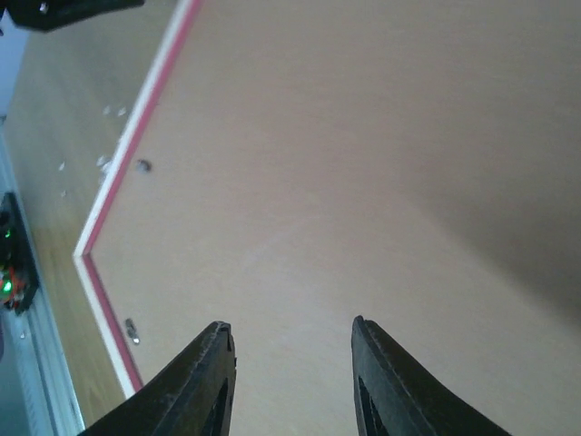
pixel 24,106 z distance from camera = 55.2 centimetres
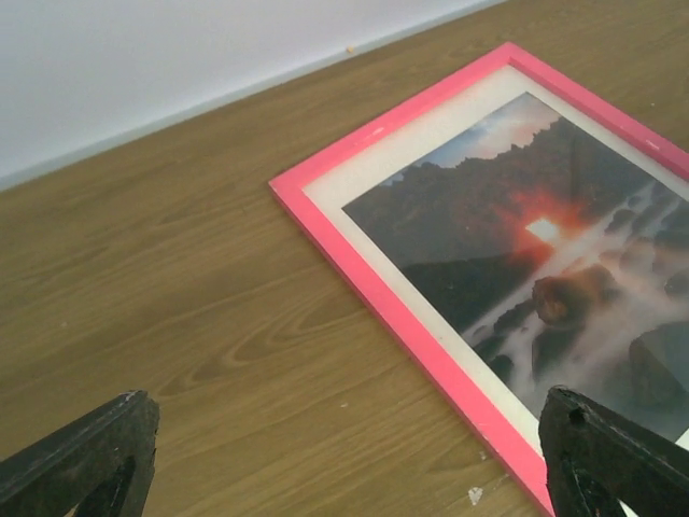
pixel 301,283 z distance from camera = 37.3 centimetres
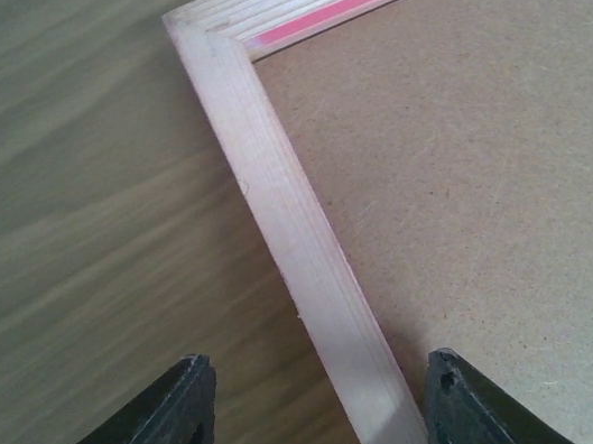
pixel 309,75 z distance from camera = 11.8 centimetres
